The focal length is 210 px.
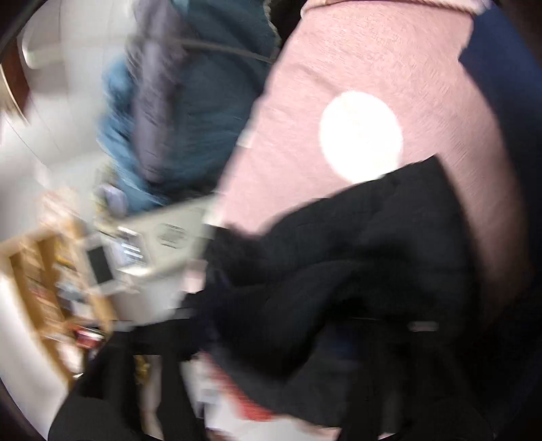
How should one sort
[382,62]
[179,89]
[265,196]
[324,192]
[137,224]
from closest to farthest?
[382,62]
[324,192]
[265,196]
[179,89]
[137,224]

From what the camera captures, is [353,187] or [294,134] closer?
[353,187]

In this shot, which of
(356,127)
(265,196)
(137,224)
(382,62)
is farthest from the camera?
(137,224)

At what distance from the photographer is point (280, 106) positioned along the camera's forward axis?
0.191 m

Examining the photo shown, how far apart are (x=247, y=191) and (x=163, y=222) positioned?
1.064 metres

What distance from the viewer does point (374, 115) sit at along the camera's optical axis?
0.400ft

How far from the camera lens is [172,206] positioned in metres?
1.227

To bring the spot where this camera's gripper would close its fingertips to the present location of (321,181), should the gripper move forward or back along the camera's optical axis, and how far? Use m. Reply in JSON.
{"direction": "forward", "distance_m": 0.054}

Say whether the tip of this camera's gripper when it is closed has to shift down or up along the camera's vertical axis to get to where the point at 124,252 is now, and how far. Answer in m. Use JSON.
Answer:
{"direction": "down", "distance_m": 0.161}

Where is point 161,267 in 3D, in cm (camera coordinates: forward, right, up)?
(110.2, -64.1, -28.2)

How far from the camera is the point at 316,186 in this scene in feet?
0.624

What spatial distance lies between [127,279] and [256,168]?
1.311 metres

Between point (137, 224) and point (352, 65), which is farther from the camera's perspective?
point (137, 224)

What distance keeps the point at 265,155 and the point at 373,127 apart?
13.6 centimetres

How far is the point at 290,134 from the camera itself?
0.194 meters

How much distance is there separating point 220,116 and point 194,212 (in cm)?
73.5

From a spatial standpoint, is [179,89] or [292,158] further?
[179,89]

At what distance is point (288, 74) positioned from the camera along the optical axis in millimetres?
167

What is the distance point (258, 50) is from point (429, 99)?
0.574 m

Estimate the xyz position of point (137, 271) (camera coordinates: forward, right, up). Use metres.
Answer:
(1.042, -0.795, -0.309)

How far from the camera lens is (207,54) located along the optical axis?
0.371m

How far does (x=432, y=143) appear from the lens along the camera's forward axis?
0.095 metres

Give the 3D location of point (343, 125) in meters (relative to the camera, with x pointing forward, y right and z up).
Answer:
(0.146, 0.059, 0.075)

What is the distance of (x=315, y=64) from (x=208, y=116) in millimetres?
614

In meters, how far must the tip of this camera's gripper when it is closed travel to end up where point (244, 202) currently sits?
0.189

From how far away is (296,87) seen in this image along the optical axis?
0.544 feet

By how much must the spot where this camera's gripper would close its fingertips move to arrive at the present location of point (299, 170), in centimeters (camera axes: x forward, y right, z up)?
(7.1, 2.9, 8.5)
